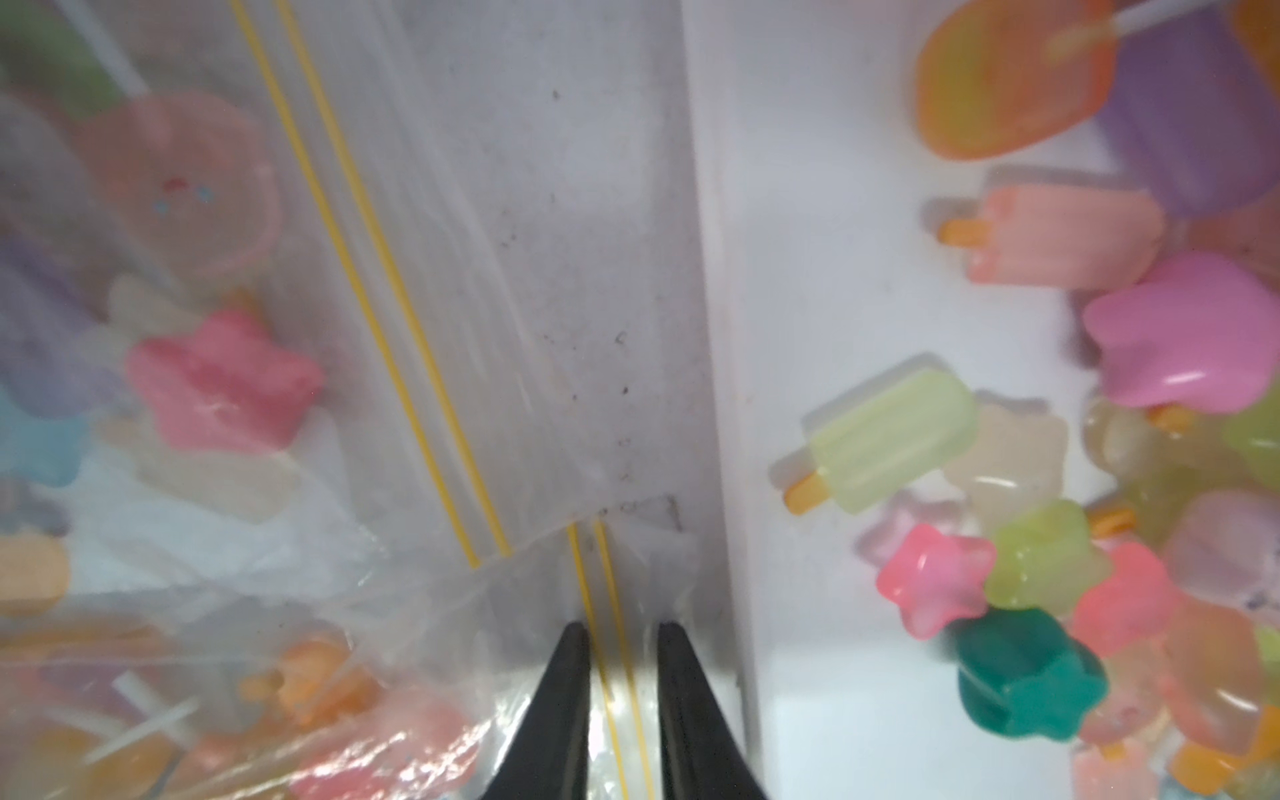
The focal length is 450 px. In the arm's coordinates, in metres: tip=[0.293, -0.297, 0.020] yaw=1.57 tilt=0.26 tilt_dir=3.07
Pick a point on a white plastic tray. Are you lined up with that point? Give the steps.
White plastic tray: at (837, 293)
Going straight down, the gripper lands at: (631, 645)
Offset right in the picture ~ 0.035 m
Offset up in the picture ~ 0.069 m
Picture right, in the arm's axes = (cos(yaw), sin(yaw)) = (cos(1.57), sin(1.57)) = (0.001, 1.000)
Picture up, in the arm's axes = (-sin(yaw), cos(yaw)) = (-1.000, 0.001)
Move = offset right * picture right + offset up * picture up = 0.035 * (0.001, 1.000) + 0.069 * (-1.000, 0.001) = (-0.069, 0.035) m
Goal = tip + move = (0.293, -0.297) + (-0.069, 0.035) = (0.224, -0.262) m
Length of the move = sqrt((-0.069)**2 + 0.035**2) = 0.077 m
Lined up (within 0.02 m)? 0.077 >= 0.02, so no
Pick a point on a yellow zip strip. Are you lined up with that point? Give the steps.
Yellow zip strip: at (469, 462)
Going straight down, the gripper lands at: (631, 645)
Offset right in the picture ~ -0.029 m
Offset up in the picture ~ 0.041 m
Picture right, in the arm's axes = (cos(yaw), sin(yaw)) = (cos(1.57), sin(1.57)) = (0.001, 1.000)
Picture up, in the arm's axes = (-sin(yaw), cos(yaw)) = (-1.000, 0.001)
Move = offset right * picture right + offset up * picture up = -0.029 * (0.001, 1.000) + 0.041 * (-1.000, 0.001) = (-0.041, -0.029) m
Goal = tip + move = (0.293, -0.297) + (-0.041, -0.029) = (0.252, -0.326) m
Length of the move = sqrt((-0.041)**2 + (-0.029)**2) = 0.050 m
Lined up (within 0.02 m)? 0.050 >= 0.02, so no
